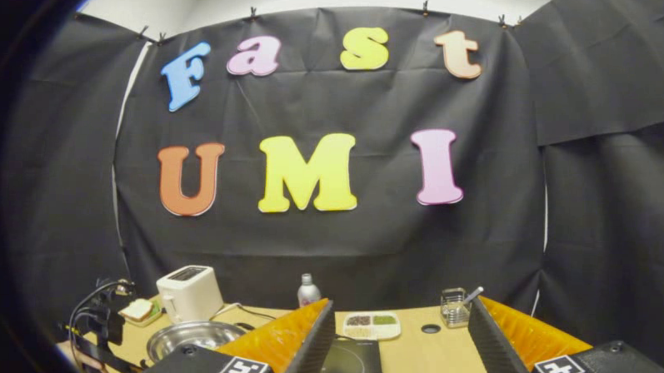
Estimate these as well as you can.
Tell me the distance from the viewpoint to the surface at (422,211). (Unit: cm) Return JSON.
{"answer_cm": 88.2}

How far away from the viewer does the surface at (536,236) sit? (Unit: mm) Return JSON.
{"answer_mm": 774}

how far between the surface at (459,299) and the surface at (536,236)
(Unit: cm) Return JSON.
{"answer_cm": 46.9}

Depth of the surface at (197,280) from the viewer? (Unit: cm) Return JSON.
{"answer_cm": 70.3}

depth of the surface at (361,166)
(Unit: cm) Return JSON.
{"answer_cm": 94.5}

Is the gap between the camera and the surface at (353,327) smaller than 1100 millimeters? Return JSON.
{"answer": true}

